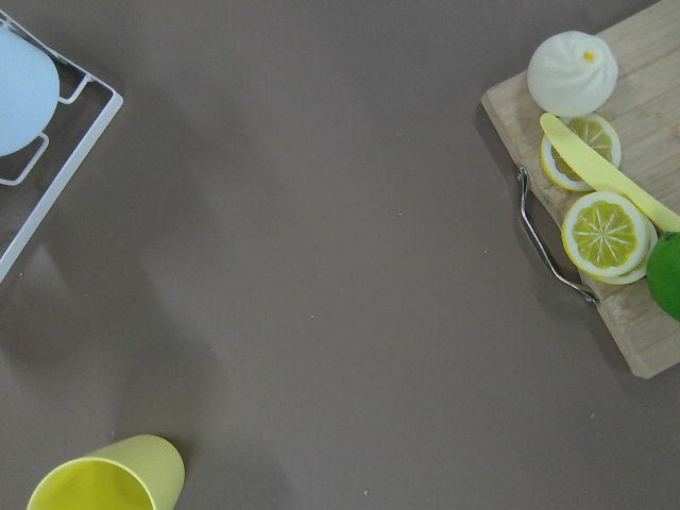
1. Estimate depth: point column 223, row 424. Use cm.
36.5 centimeters.
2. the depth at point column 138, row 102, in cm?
38.1 centimeters.
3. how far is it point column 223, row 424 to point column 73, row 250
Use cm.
17.3 centimeters.
